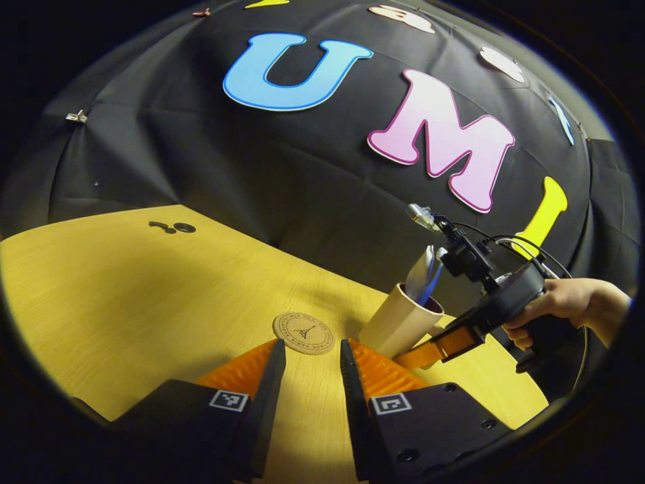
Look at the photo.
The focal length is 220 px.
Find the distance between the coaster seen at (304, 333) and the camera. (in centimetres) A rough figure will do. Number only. 25
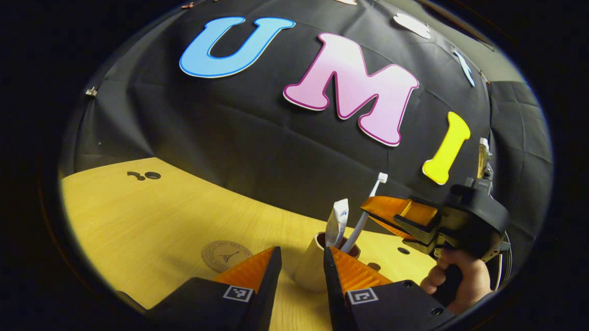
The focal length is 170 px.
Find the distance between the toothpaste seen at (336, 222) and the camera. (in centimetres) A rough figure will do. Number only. 22
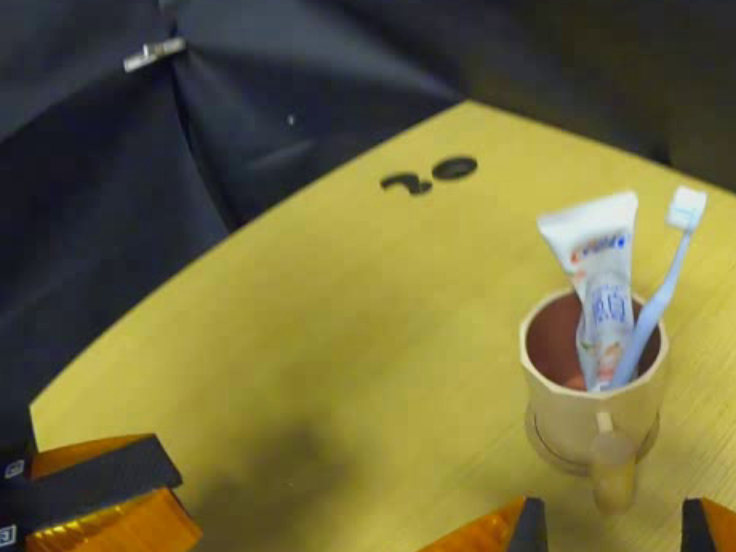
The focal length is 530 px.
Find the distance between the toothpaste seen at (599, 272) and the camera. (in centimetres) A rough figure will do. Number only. 23
